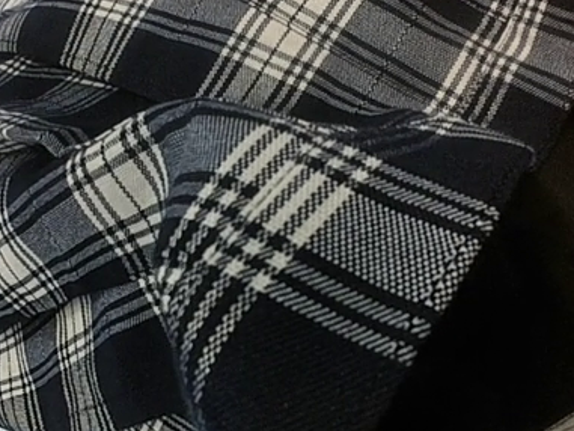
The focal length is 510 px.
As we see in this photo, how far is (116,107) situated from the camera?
8.51 inches

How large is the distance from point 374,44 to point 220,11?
0.065 m

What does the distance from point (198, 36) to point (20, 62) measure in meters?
0.117

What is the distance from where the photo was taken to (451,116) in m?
0.183

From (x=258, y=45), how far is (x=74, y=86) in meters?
0.099

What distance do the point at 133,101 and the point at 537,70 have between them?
16.8 centimetres

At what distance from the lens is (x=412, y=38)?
0.189 meters

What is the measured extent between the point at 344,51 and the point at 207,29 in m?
0.058

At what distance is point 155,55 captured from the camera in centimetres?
20.7

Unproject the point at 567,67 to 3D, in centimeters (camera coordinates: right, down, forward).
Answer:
(10.5, -5.7, 16.7)

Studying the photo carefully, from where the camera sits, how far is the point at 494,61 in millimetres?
180

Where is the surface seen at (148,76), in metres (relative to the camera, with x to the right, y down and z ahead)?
(-0.059, -0.060, 0.208)

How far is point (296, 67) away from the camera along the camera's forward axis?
0.640 feet

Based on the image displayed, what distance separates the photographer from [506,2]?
0.179 meters

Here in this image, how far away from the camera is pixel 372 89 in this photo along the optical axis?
19.1 centimetres

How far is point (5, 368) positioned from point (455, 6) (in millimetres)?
272

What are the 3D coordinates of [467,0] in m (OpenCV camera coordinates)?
(0.073, -0.087, 0.185)

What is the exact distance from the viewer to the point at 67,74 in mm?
233
